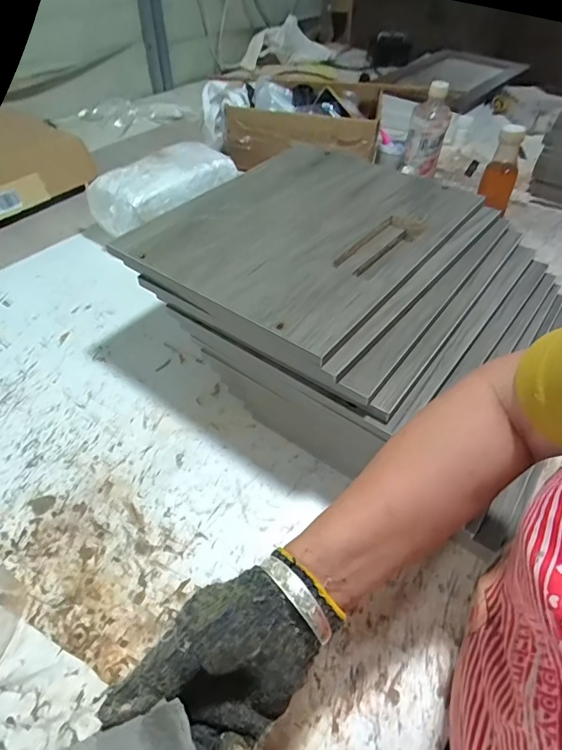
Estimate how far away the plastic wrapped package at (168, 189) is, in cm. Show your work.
Opposite edges: (93, 218), (223, 153)
Real size ≈ 25.4 cm
Size in pixels = sqrt((223 - 93)^2 + (218 - 153)^2) = 145 px
Focal length ≈ 450 px
Depth = focal length * real size / size in pixels = 450 * 25.4 / 145 = 78.8 cm
